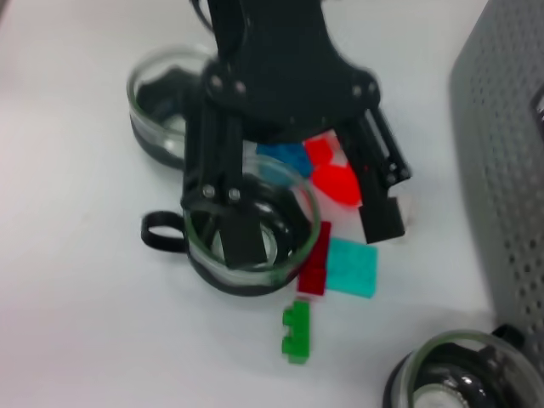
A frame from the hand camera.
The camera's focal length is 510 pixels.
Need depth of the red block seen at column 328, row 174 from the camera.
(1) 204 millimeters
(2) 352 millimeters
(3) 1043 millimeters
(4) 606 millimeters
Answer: (2)
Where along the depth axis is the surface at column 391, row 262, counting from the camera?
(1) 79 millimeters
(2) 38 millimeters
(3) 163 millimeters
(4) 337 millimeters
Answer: (4)
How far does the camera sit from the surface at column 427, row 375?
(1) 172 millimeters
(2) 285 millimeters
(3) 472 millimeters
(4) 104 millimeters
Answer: (2)
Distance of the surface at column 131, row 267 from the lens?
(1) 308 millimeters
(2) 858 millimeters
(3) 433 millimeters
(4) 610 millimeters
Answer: (1)
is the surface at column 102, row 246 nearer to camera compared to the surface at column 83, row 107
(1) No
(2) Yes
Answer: (2)
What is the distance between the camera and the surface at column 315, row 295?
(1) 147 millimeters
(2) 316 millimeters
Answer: (2)
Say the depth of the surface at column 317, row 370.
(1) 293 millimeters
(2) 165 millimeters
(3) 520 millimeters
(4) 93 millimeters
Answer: (1)
